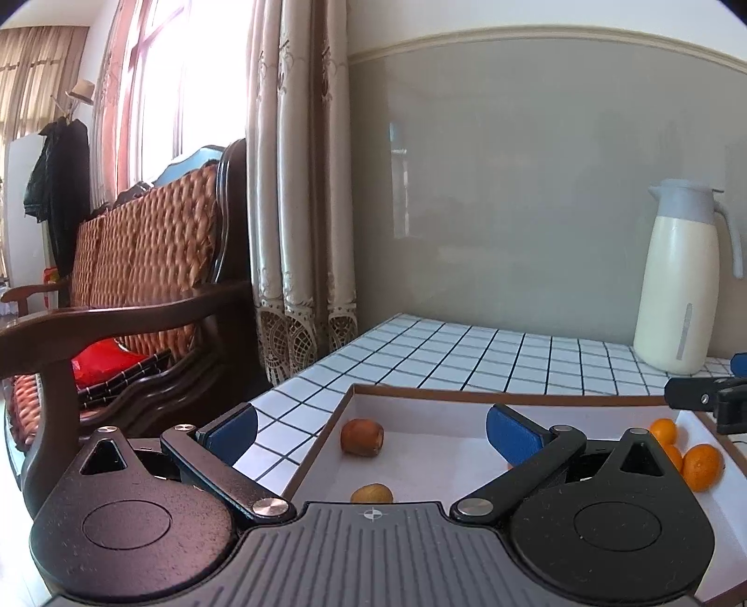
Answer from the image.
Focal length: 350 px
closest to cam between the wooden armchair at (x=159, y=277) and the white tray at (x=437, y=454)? the white tray
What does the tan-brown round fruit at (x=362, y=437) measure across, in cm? 3.3 cm
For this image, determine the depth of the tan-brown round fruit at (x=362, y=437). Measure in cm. 25.8 cm
